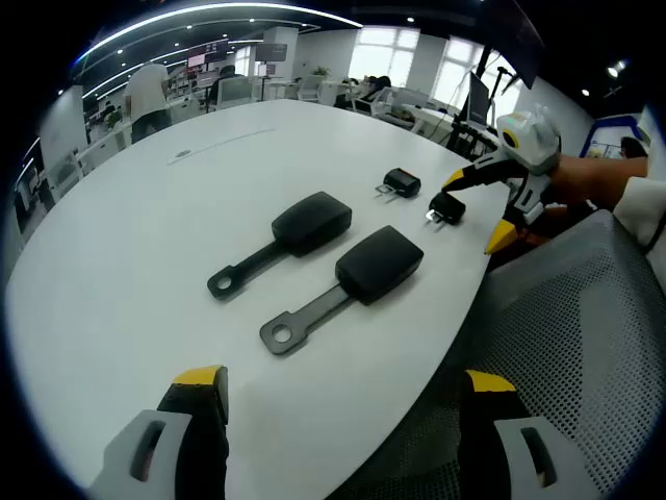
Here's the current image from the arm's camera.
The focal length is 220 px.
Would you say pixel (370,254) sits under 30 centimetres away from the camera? Yes.
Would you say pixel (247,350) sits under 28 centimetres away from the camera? Yes.
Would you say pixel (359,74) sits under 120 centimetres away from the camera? No.
